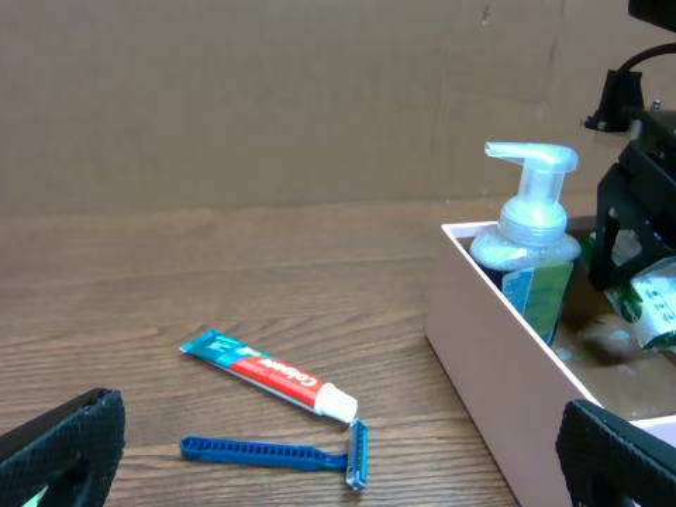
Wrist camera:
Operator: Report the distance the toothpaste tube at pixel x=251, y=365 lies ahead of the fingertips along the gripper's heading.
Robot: The approach-axis offset between the TCP and the toothpaste tube at pixel x=251, y=365 is 18.9 centimeters.
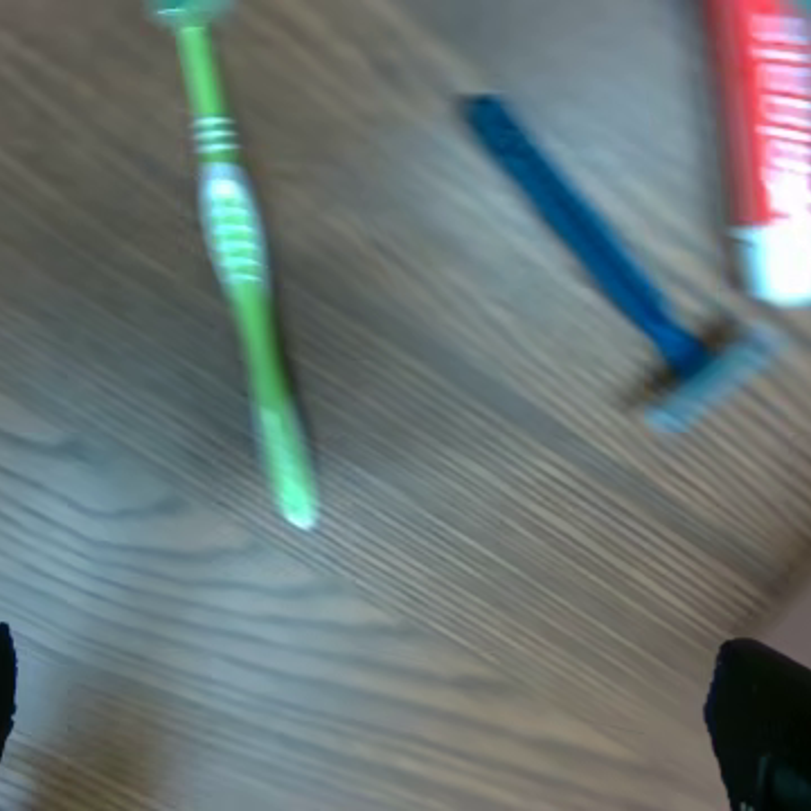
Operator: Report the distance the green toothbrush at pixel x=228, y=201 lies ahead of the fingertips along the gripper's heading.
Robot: The approach-axis offset between the TCP and the green toothbrush at pixel x=228, y=201 is 14.3 centimeters.
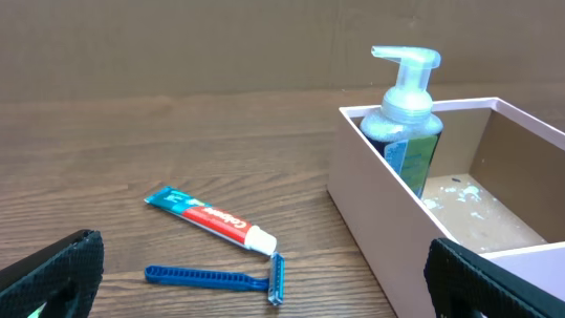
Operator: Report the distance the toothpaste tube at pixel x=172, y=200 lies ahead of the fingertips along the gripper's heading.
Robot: The approach-axis offset between the TCP and the toothpaste tube at pixel x=172, y=200 is 20.9 centimeters.
